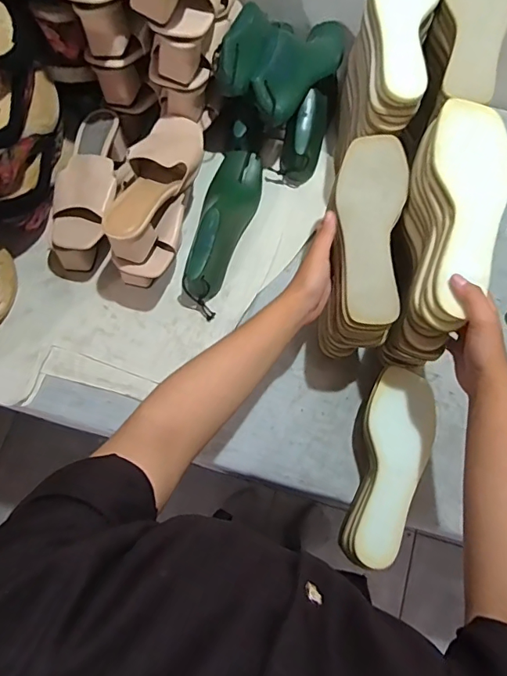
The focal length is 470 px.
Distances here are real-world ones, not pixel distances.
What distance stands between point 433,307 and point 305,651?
331mm

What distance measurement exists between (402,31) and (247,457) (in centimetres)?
56.7

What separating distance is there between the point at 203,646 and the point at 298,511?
109.6 centimetres

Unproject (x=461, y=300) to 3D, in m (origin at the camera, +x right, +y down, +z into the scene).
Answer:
(0.200, -0.036, 0.453)

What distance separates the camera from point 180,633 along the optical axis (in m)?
0.244

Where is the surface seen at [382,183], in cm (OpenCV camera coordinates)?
(15.7, -18.7, 57.0)

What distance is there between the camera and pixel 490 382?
0.442 meters

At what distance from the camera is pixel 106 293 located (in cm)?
71.5

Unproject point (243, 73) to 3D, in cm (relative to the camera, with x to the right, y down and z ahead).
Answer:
(-1.3, -36.4, 64.7)

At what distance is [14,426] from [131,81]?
1099mm

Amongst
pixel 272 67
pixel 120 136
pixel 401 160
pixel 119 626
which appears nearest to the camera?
pixel 119 626

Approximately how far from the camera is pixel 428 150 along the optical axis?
0.517 meters

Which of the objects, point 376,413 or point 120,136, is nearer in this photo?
point 376,413

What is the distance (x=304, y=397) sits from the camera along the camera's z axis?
0.670 m

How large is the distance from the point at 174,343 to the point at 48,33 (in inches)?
17.97

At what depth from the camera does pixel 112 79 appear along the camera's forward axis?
0.679 meters

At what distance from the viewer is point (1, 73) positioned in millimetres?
563

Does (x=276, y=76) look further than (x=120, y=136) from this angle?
No

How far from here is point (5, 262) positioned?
0.697 m

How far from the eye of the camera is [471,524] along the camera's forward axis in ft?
1.345

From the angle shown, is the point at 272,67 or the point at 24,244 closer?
the point at 272,67

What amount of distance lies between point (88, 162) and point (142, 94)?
5.97 inches

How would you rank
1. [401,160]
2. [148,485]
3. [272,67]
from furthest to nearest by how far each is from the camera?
[272,67] → [401,160] → [148,485]
